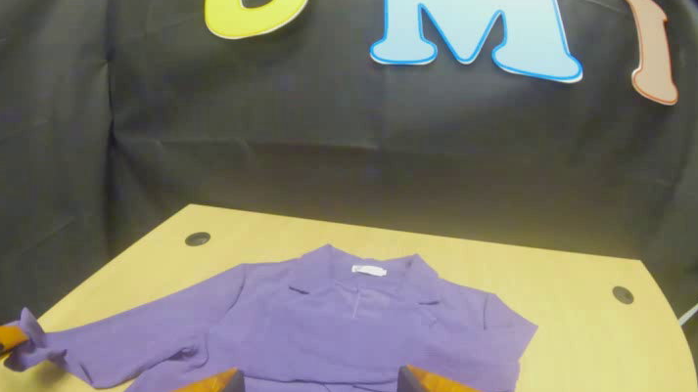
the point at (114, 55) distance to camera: 0.634 metres
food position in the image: food not visible
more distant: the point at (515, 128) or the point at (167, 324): the point at (515, 128)
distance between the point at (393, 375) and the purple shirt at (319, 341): 0.099 metres
